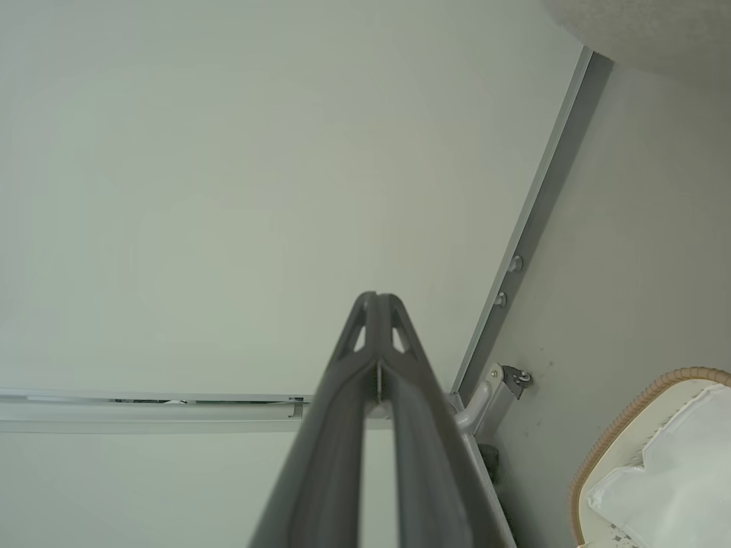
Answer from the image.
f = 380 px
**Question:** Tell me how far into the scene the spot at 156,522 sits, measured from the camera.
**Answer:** 62.3 cm

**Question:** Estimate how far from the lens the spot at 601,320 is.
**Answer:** 61.2 cm

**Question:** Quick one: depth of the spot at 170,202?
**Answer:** 63.7 cm

